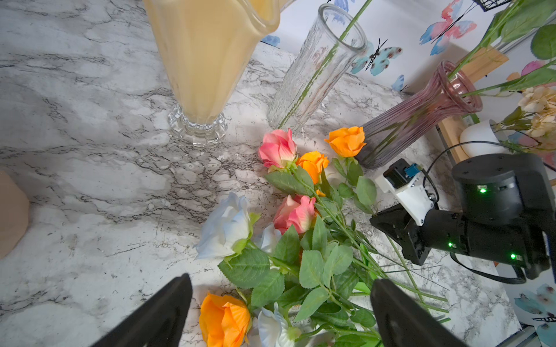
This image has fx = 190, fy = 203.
### Width across the pale blue-white rose at [224, 229], please.
(A) 0.168 meters
(B) 0.105 meters
(C) 0.066 meters
(D) 0.041 meters
(D)

### Estimate the camera's range to the pale blue-white rose at [224, 229].
(A) 0.193 meters
(B) 0.480 meters
(C) 0.123 meters
(D) 0.305 meters
(A)

### What's the camera's distance to the orange rose at [224, 319]?
(A) 0.121 meters
(B) 0.214 meters
(B)

### depth of the pink rose at [296, 210]
(A) 0.137 meters
(B) 0.265 meters
(C) 0.510 meters
(B)

